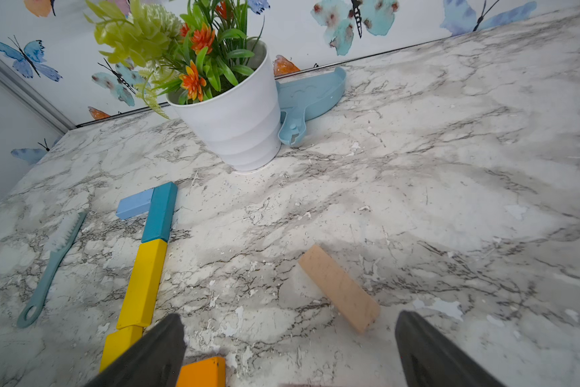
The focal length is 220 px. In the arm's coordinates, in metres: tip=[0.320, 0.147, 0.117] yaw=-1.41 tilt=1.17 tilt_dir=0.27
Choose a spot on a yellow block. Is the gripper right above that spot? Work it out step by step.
Yellow block: at (138, 307)
Spot straight below the gripper: (323, 360)
Offset right in the image ≈ -0.187 m
Offset up in the image ≈ 0.046 m
Image right, in the arm's axes = (cos(yaw), sin(yaw)) = (cos(-1.41), sin(-1.41)) = (0.160, -0.987)
Image up, in the arm's axes = (-sin(yaw), cos(yaw)) = (0.987, 0.160)
Move = offset right × image right + offset up × image up = -0.187 × (0.160, -0.987) + 0.046 × (0.987, 0.160) = (0.015, 0.192) m
Target = tip + move = (0.320, 0.147) + (0.015, 0.192) = (0.335, 0.339) m
Length of the move = √(0.015² + 0.192²) = 0.193 m
Lined up (within 0.02 m)? 0.193 ≥ 0.02, so no
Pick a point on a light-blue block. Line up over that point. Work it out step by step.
Light-blue block: at (133, 205)
Spot straight below the gripper: (323, 360)
Offset right in the image ≈ -0.259 m
Offset up in the image ≈ 0.182 m
Image right, in the arm's axes = (cos(yaw), sin(yaw)) = (cos(-1.41), sin(-1.41)) = (0.160, -0.987)
Image up, in the arm's axes = (-sin(yaw), cos(yaw)) = (0.987, 0.160)
Move = offset right × image right + offset up × image up = -0.259 × (0.160, -0.987) + 0.182 × (0.987, 0.160) = (0.138, 0.285) m
Target = tip + move = (0.320, 0.147) + (0.138, 0.285) = (0.458, 0.432) m
Length of the move = √(0.138² + 0.285²) = 0.317 m
Lined up before the move (within 0.02 m)? 0.317 ≥ 0.02, so no
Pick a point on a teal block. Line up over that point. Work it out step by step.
Teal block: at (164, 193)
Spot straight below the gripper: (323, 360)
Offset right in the image ≈ -0.208 m
Offset up in the image ≈ 0.191 m
Image right, in the arm's axes = (cos(yaw), sin(yaw)) = (cos(-1.41), sin(-1.41)) = (0.160, -0.987)
Image up, in the arm's axes = (-sin(yaw), cos(yaw)) = (0.987, 0.160)
Move = offset right × image right + offset up × image up = -0.208 × (0.160, -0.987) + 0.191 × (0.987, 0.160) = (0.155, 0.236) m
Target = tip + move = (0.320, 0.147) + (0.155, 0.236) = (0.475, 0.383) m
Length of the move = √(0.155² + 0.236²) = 0.282 m
Lined up before the move (within 0.02 m)? 0.282 ≥ 0.02, so no
